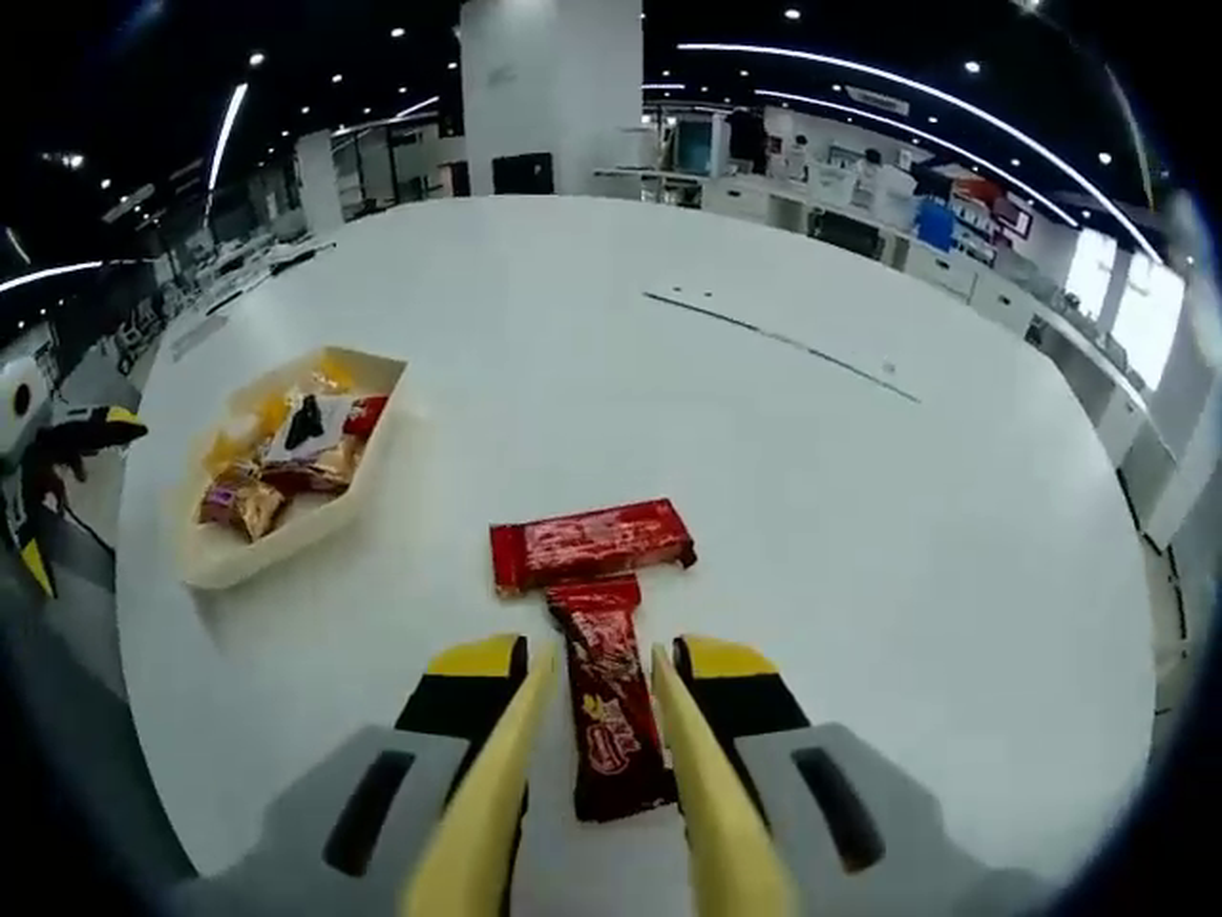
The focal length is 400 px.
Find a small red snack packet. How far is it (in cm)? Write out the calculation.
Position in the image: (583, 545)
Opposite edges: (493, 562), (686, 530)
Size in pixels = sqrt((686 - 493)^2 + (562 - 530)^2) = 196 px
Real size ≈ 8.3 cm
Depth = focal length * real size / size in pixels = 400 * 8.3 / 196 = 16.9 cm
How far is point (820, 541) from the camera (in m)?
0.18
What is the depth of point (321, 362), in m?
0.27
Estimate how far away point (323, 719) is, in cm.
11.3
